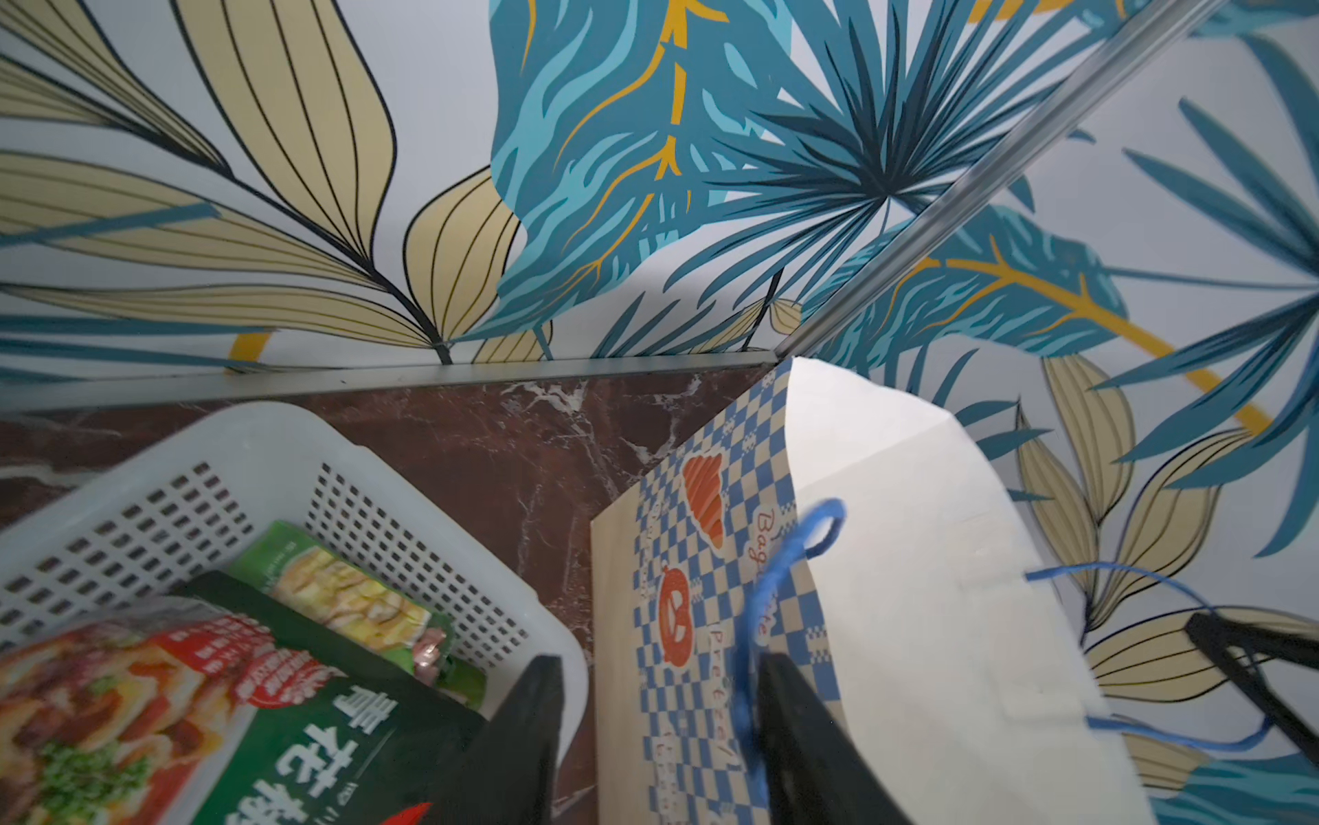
### Would shoving the green packet seen at (286,565) leftward bring it closer to the middle of the picture?
No.

### Ignoring the half of the frame that the part of the white basket seen at (258,465) is missing from, which half remains to look at, right or left?
Left.

